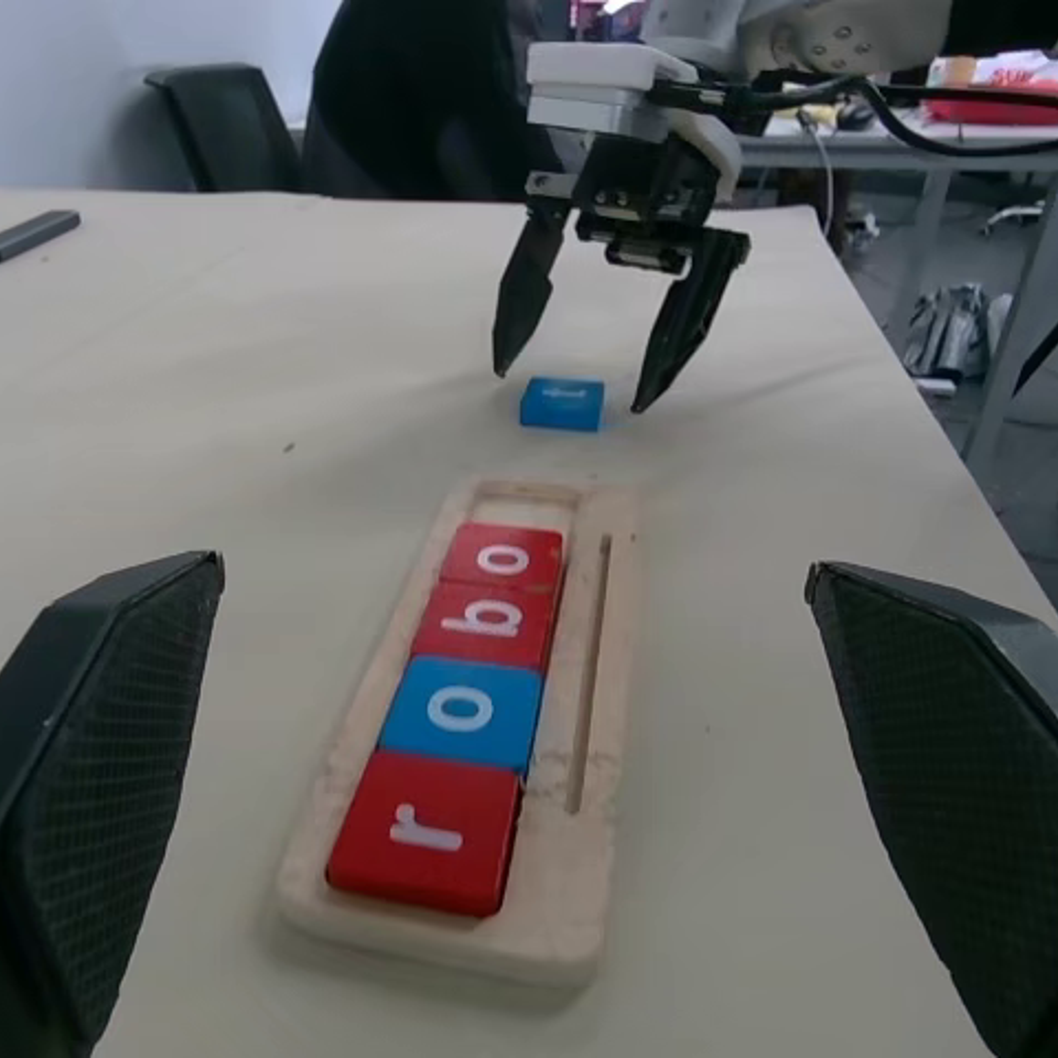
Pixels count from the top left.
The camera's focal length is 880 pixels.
- relative to the thin groove, is the blue block at (459,710) down or up in the photo
Return JSON.
- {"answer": "down"}
- Is the blue block at (459,710) narrower than 7.7 cm or not? Return JSON.
- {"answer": true}
